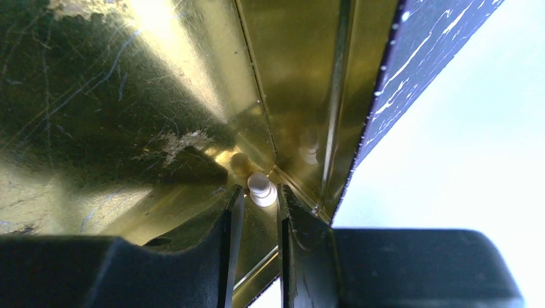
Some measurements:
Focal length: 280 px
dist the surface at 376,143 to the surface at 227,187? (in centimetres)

They're about 28.5 cm apart.

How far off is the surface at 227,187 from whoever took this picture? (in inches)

The depth is 5.9 in.

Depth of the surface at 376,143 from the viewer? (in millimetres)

I'd say 380 mm.

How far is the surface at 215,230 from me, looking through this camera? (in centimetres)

8.5 cm from the camera.

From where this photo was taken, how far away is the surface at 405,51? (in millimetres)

Around 217 mm.

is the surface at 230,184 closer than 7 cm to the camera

Nope.

